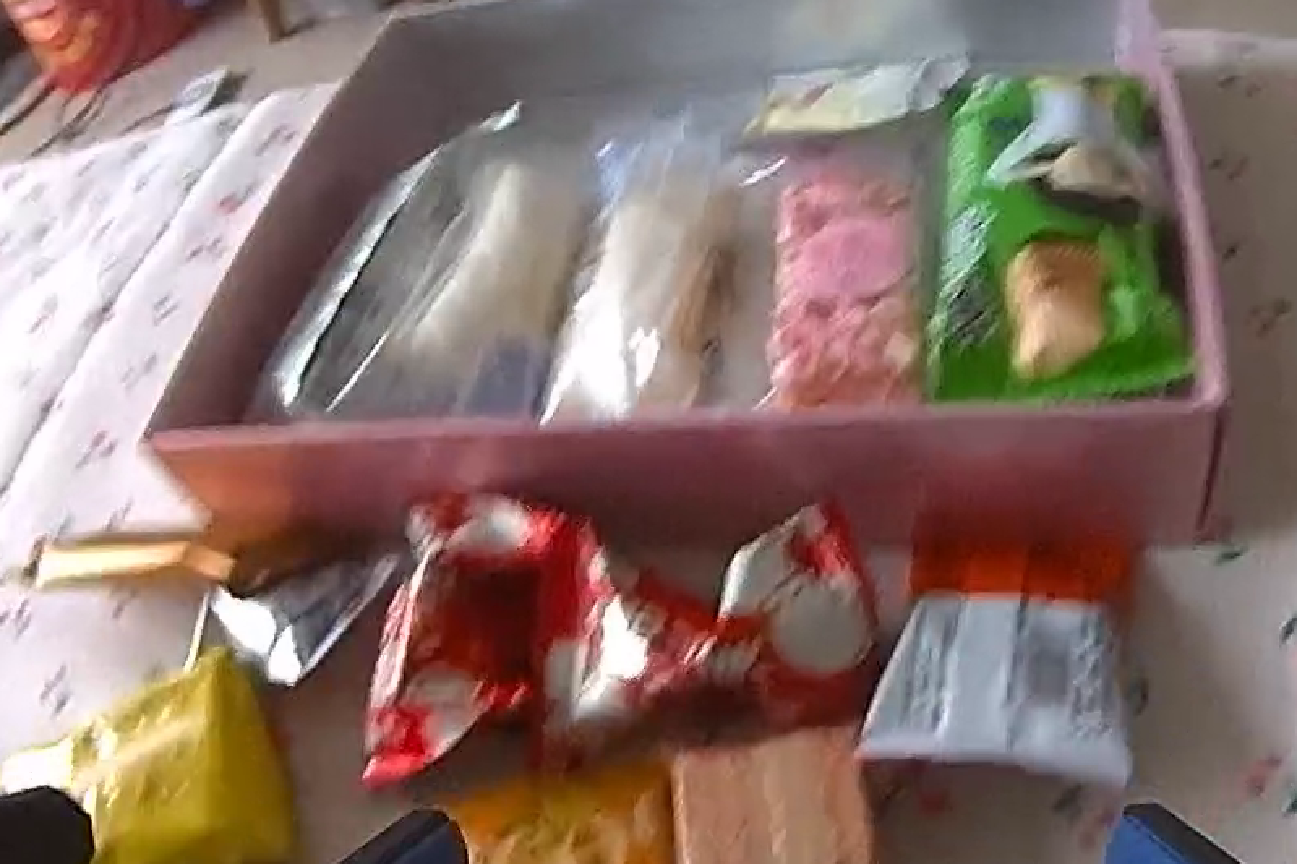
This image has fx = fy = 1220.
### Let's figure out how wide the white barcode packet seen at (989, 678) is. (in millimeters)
about 44 millimeters

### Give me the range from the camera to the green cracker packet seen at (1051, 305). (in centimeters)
about 24.2 centimeters

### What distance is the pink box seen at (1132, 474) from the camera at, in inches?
about 8.9 inches

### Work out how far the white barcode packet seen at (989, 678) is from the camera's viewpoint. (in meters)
about 0.217 meters

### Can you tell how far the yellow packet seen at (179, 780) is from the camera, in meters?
about 0.226 meters

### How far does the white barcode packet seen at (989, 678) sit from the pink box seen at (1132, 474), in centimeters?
about 4.9 centimeters

